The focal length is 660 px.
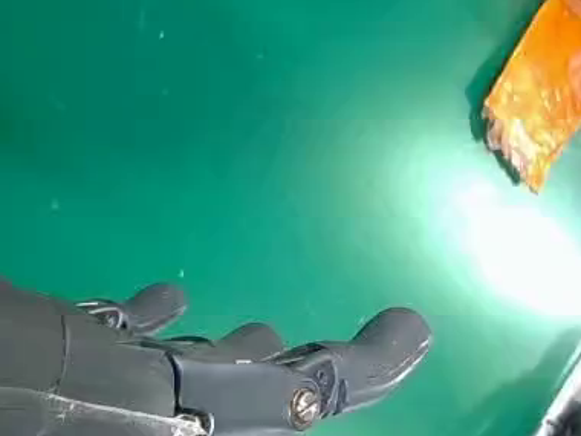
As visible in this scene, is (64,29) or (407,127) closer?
(64,29)

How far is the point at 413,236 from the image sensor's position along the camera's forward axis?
16.94 inches

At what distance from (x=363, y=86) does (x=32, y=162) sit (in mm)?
174

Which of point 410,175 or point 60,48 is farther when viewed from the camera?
point 410,175

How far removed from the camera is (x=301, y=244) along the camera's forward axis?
357 millimetres

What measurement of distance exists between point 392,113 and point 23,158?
0.672 ft

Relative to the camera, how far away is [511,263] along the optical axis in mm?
550

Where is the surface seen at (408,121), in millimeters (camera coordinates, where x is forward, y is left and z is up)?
(378, -68, 55)

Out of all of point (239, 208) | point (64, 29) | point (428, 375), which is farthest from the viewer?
point (428, 375)

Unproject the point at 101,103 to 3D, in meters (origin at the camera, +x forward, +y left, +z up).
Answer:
(0.245, 0.071, 0.043)

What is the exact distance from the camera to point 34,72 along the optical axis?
223 millimetres

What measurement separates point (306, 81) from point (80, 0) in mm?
120

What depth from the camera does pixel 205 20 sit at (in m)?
0.261

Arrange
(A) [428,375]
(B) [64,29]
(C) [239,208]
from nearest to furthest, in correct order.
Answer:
(B) [64,29], (C) [239,208], (A) [428,375]

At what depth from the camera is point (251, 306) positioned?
1.150 feet

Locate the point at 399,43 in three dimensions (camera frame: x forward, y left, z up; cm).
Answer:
(34.6, -5.8, 9.2)

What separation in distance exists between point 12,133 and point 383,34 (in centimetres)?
19.1

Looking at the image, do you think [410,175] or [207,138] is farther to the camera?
[410,175]

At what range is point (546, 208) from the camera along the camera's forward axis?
21.73 inches

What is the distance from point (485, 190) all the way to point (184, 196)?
0.258 metres

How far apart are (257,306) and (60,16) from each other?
0.187 meters

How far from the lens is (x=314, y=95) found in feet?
1.048

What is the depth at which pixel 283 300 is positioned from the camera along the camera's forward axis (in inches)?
14.43
